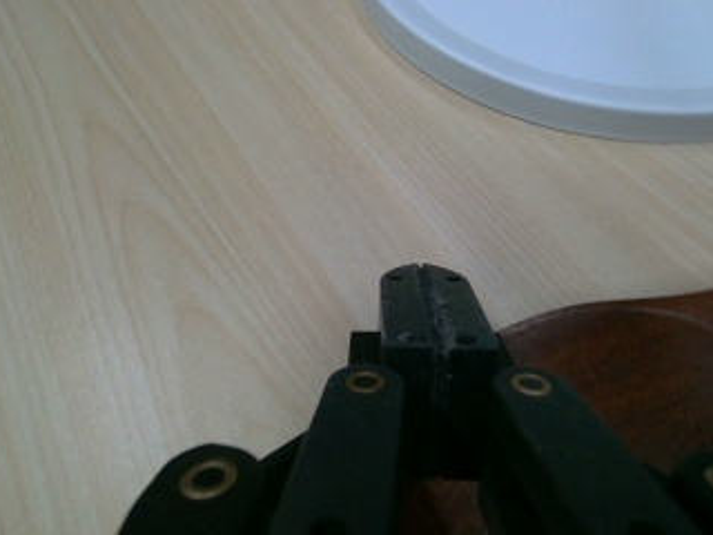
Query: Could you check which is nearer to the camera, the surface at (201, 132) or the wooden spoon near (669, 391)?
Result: The wooden spoon near (669, 391).
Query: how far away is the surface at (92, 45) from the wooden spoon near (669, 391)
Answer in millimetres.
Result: About 219 millimetres.
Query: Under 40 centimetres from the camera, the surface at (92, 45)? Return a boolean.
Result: True
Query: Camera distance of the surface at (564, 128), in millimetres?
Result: About 151 millimetres.
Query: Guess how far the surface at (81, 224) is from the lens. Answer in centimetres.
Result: About 15.2 centimetres.
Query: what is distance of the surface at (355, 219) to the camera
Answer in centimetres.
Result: About 14.4 centimetres.
